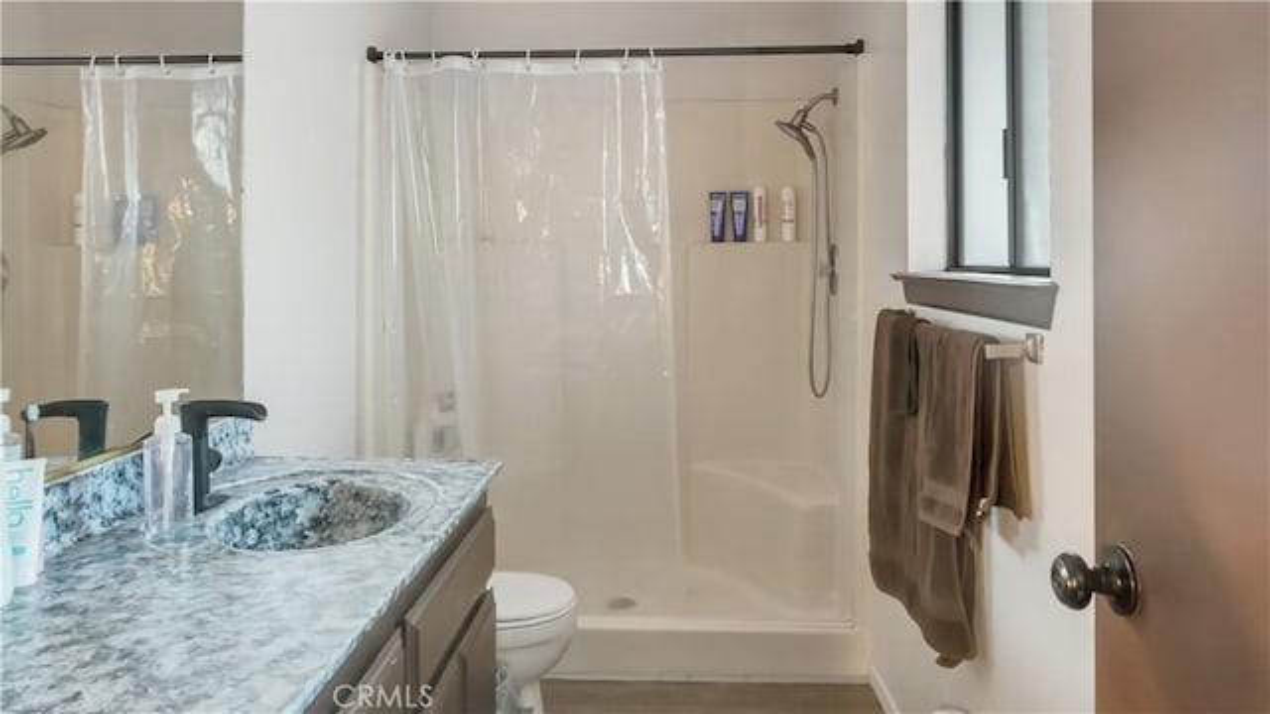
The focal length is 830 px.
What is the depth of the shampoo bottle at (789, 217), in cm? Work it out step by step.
Edge pixels: (788, 186), (788, 242)
Actual span ≈ 21.1 cm
Span in the image = 242 − 186 = 56 px
Distance from the camera = focal length × actual span ÷ span in the image = 830 × 21.1 ÷ 56 = 312.7 cm
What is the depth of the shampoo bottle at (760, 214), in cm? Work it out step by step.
Edge pixels: (759, 185), (760, 242)
Actual span ≈ 22.0 cm
Span in the image = √((760 − 759)² + (242 − 185)²) = 57 px
Distance from the camera = focal length × actual span ÷ span in the image = 830 × 22.0 ÷ 57 = 320.4 cm
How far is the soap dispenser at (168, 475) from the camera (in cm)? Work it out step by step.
Edge pixels: (167, 388), (169, 540)
Actual span ≈ 24.4 cm
Span in the image = √((169 − 167)² + (540 − 388)²) = 152 px
Distance from the camera = focal length × actual span ÷ span in the image = 830 × 24.4 ÷ 152 = 133.2 cm
